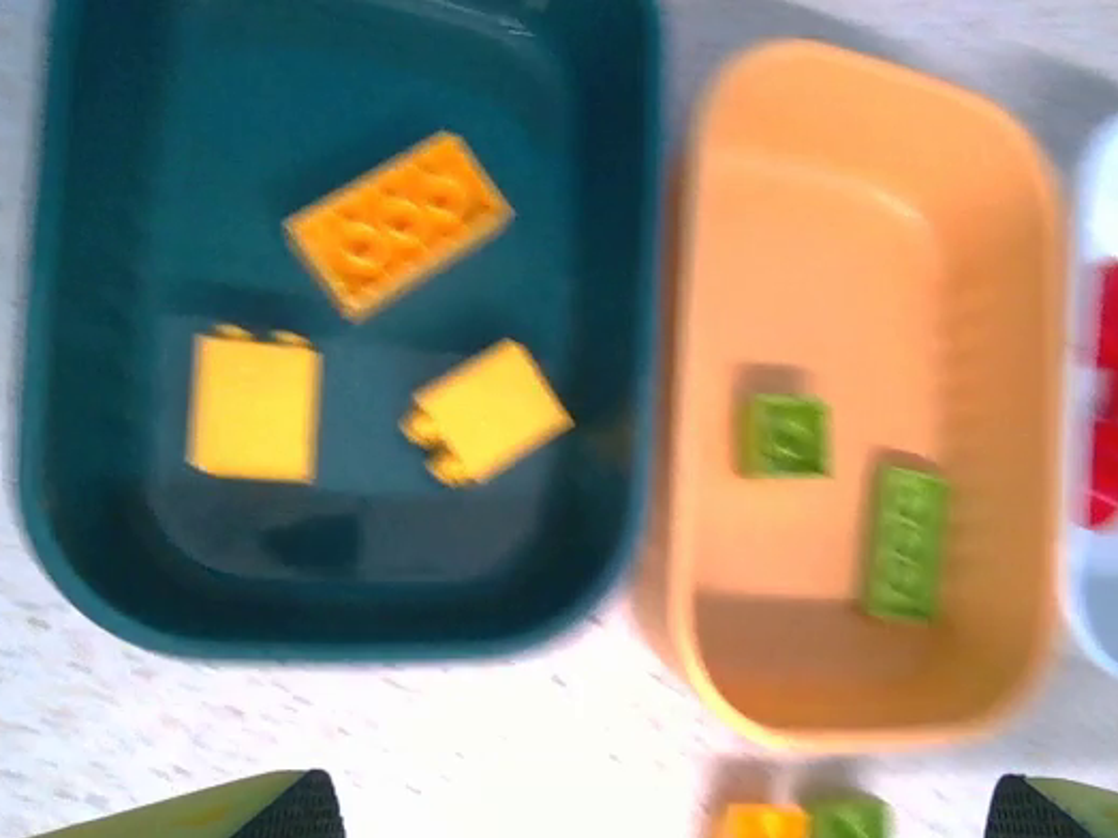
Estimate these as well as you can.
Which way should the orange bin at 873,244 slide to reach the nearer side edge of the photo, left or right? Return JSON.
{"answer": "right"}

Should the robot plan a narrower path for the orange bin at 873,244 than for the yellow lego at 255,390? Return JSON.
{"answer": "no"}

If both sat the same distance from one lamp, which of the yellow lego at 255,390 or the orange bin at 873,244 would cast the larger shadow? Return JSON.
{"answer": "the orange bin"}

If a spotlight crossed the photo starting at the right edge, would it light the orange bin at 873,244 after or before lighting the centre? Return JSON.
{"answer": "before"}

